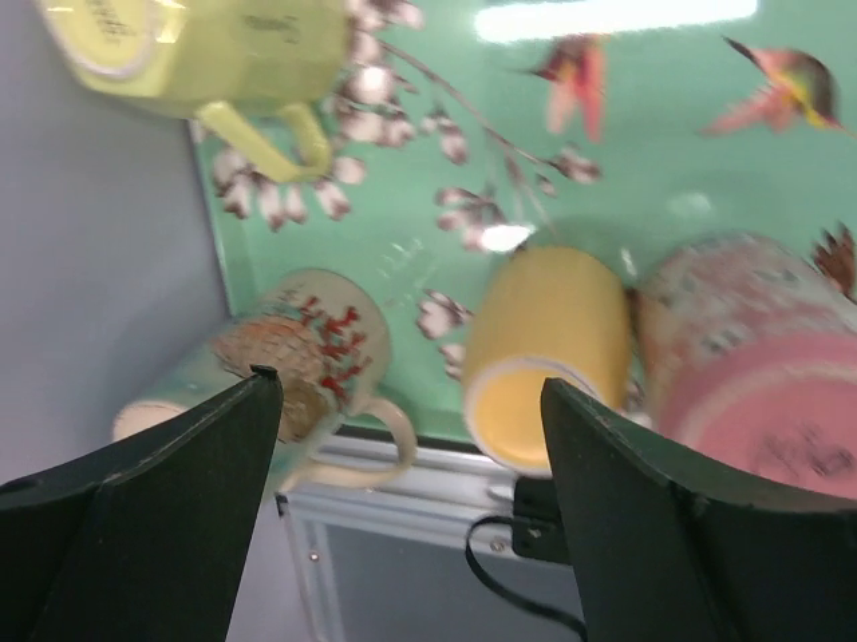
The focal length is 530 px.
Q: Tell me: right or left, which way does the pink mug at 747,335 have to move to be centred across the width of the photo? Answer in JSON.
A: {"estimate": "left"}
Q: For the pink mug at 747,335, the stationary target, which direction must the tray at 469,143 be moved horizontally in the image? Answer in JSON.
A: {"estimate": "right"}
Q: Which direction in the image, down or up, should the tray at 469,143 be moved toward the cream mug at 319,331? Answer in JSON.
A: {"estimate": "down"}
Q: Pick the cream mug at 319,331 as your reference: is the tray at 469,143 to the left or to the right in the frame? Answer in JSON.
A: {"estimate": "right"}
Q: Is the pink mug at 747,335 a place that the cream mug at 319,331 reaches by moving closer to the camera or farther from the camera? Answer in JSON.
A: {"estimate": "closer"}
